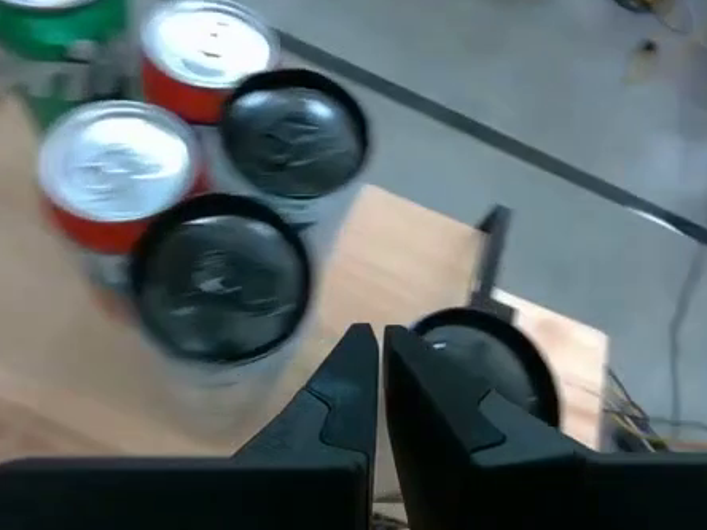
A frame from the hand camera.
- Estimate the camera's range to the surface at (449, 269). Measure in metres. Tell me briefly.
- Depth: 0.351 metres.
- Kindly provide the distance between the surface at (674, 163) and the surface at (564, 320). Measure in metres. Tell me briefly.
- Around 1.753 metres.
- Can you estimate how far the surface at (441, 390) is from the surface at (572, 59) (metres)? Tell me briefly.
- roughly 2.277 metres
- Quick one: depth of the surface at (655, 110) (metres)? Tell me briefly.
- 2.010 metres.
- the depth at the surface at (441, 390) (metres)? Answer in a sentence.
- I'd say 0.075 metres.
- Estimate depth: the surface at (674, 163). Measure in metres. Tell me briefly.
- Depth: 1.920 metres.
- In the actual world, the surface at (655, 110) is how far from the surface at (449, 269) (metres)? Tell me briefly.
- Somewhere around 2.079 metres.
